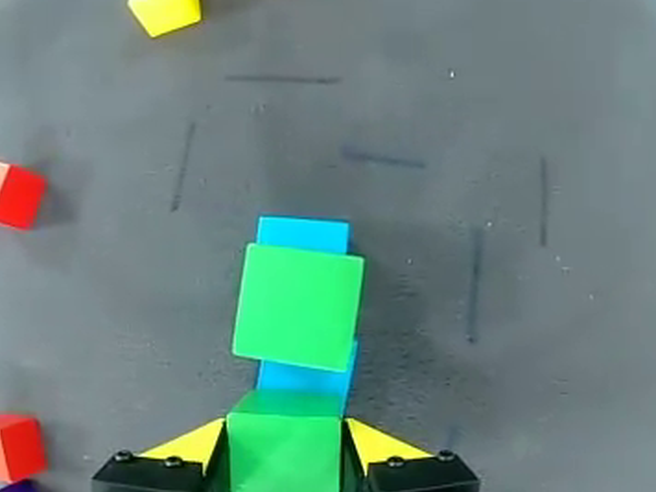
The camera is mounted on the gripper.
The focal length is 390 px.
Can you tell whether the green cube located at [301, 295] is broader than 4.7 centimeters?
No
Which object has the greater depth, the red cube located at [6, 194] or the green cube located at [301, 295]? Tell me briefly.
The red cube.
